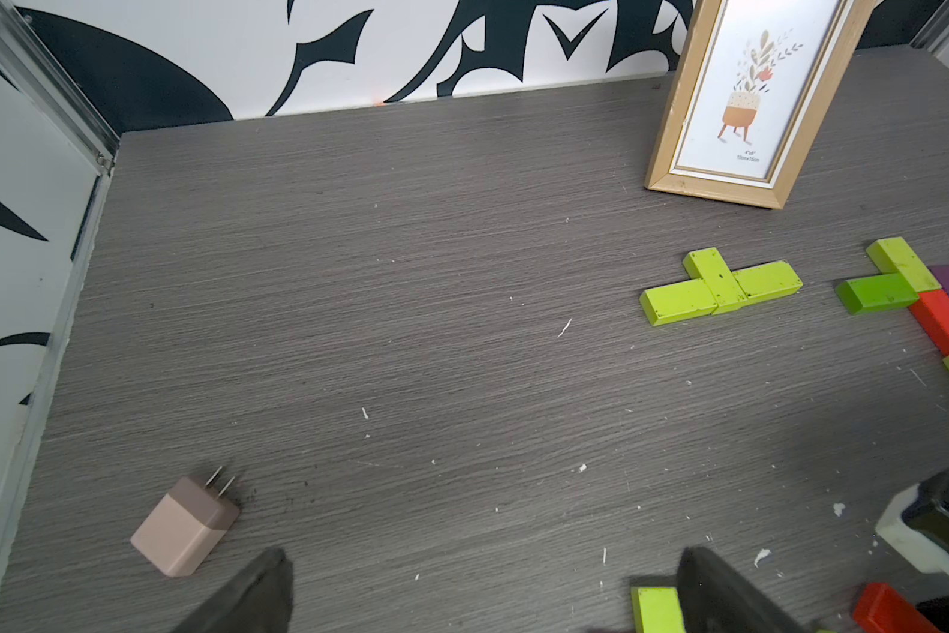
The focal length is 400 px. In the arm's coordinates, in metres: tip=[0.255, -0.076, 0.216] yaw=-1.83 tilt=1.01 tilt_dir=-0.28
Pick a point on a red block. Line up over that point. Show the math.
Red block: pixel (889, 618)
Spot straight below the gripper: (471, 591)
Error right in the picture ≈ 0.262 m
Error up in the picture ≈ -0.016 m
Picture right, in the arm's axes = (cos(yaw), sin(yaw)) = (cos(-1.83), sin(-1.83)) = (-0.256, -0.967)
Picture up, in the arm's axes = (-sin(yaw), cos(yaw)) = (0.967, -0.256)
Move = error right × picture right + error up × picture up = 0.262 × (-0.256, -0.967) + (-0.016) × (0.967, -0.256) = (-0.083, -0.249) m
Goal = tip + move = (0.255, -0.076) + (-0.083, -0.249) = (0.172, -0.325) m
Distance to move = √((-0.083)² + (-0.249)²) = 0.262 m
Lined up before moving (within 0.02 m)? 0.262 ≥ 0.02, so no
